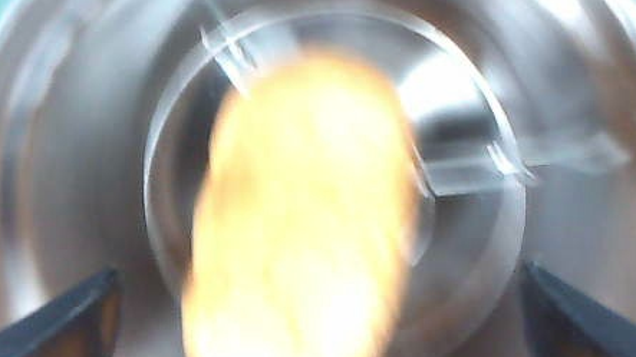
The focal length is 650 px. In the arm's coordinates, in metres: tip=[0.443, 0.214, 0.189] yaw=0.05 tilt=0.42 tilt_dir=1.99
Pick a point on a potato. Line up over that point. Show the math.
Potato: at (300, 251)
Going straight down, the gripper lands at: (340, 266)
Error right in the picture ≈ -0.010 m
Error up in the picture ≈ 0.003 m
Picture right, in the arm's axes = (cos(yaw), sin(yaw)) = (cos(0.05), sin(0.05)) = (0.999, 0.050)
Picture up, in the arm's axes = (-sin(yaw), cos(yaw)) = (-0.050, 0.999)
Move = error right × picture right + error up × picture up = -0.010 × (0.999, 0.050) + 0.003 × (-0.050, 0.999) = (-0.010, 0.002) m
New position = tip + move = (0.443, 0.214) + (-0.010, 0.002) = (0.433, 0.216) m
Length of the move = √((-0.010)² + 0.002²) = 0.010 m
Lined up to begin with (within 0.02 m)? 0.010 < 0.02, so yes
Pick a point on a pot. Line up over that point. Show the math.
Pot: at (65, 151)
Going straight down, the gripper lands at: (340, 266)
Error right in the picture ≈ -0.072 m
Error up in the picture ≈ 0.026 m
Picture right, in the arm's axes = (cos(yaw), sin(yaw)) = (cos(0.05), sin(0.05)) = (0.999, 0.050)
Picture up, in the arm's axes = (-sin(yaw), cos(yaw)) = (-0.050, 0.999)
Move = error right × picture right + error up × picture up = -0.072 × (0.999, 0.050) + 0.026 × (-0.050, 0.999) = (-0.073, 0.022) m
New position = tip + move = (0.443, 0.214) + (-0.073, 0.022) = (0.370, 0.236) m
Length of the move = √((-0.073)² + 0.022²) = 0.076 m
Lined up to begin with (within 0.02 m)? 0.076 ≥ 0.02, so no
